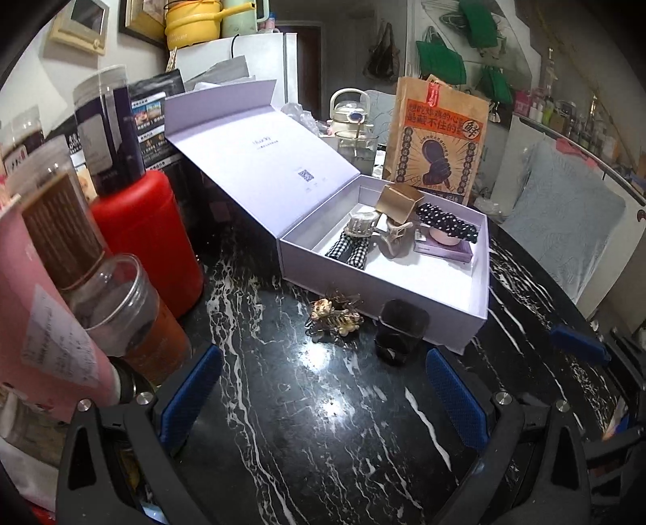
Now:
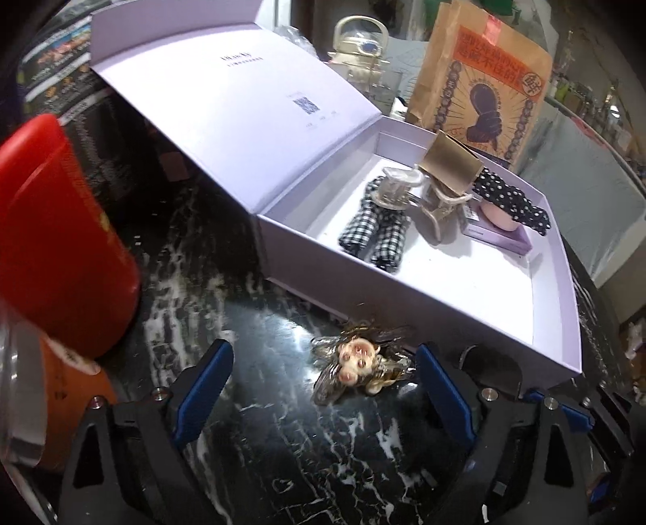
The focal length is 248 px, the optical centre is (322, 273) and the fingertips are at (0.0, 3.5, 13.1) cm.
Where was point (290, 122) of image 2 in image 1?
[295, 187]
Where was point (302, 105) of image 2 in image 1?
[303, 176]
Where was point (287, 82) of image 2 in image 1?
[293, 160]
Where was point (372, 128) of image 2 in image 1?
[351, 185]
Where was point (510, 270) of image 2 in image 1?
[453, 272]
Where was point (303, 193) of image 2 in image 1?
[304, 228]
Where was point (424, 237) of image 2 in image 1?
[384, 254]
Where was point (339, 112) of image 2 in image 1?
[327, 178]
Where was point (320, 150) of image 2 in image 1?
[313, 204]
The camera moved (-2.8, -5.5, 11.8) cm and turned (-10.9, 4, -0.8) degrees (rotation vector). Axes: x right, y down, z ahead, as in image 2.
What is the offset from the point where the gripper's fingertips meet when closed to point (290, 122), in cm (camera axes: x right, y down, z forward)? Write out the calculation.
Match in image 1: (295, 187)
Lens distortion: too large to triangulate
Depth by eye ~ 15.6 cm
Right of the camera ~ -2.3 cm
Down from the camera ~ -11.0 cm
From the fingertips = (right, down, depth) - fingertips = (-2.3, -11.0, 15.6) - (0.0, 3.5, 13.1) = (-2.3, -14.5, 2.5) cm
Between the fingers? no
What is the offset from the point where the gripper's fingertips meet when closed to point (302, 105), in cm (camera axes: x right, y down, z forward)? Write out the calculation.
Match in image 1: (303, 176)
Lens distortion: too large to triangulate
Depth by eye ~ 16.8 cm
Right of the camera ~ -1.6 cm
Down from the camera ~ -13.6 cm
From the fingertips = (right, down, depth) - fingertips = (-1.6, -13.6, 16.8) - (0.0, 3.5, 13.1) = (-1.6, -17.1, 3.7) cm
Between the fingers? no
